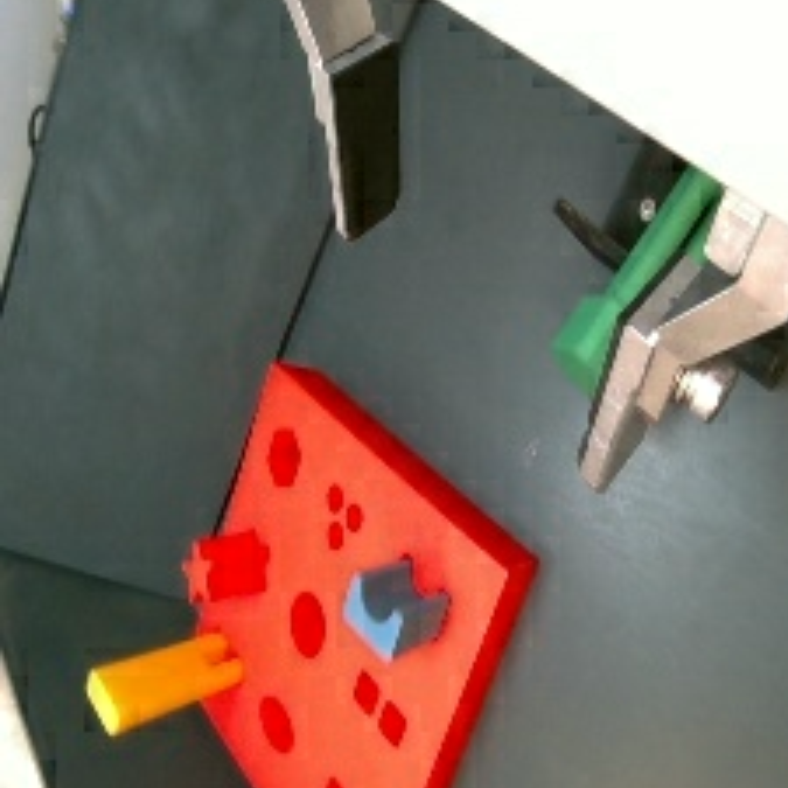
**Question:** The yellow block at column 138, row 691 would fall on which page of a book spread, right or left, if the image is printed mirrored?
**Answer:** Right.

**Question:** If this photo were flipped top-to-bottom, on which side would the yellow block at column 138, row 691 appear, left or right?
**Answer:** Left.

